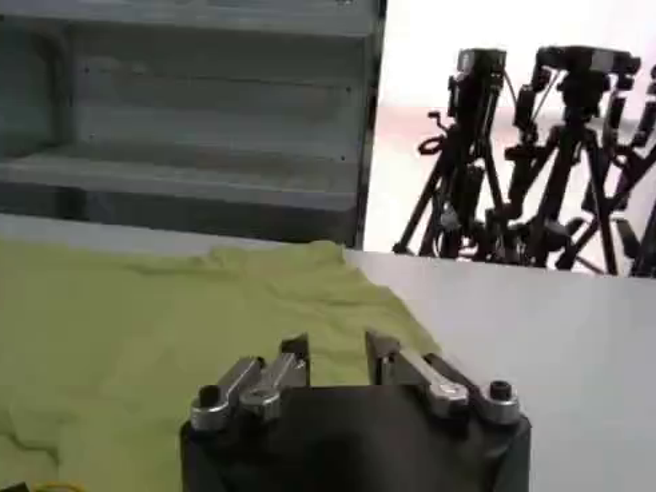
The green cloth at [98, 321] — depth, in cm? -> 33.8 cm
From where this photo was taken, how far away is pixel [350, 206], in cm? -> 97.2 cm
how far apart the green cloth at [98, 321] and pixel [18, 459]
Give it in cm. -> 13.1 cm
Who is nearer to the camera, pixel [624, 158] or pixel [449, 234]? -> Pixel [449, 234]
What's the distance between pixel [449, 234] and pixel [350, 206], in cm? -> 24.9 cm
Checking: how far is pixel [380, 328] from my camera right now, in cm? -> 36.2 cm
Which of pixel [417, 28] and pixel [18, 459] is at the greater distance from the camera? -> Pixel [417, 28]
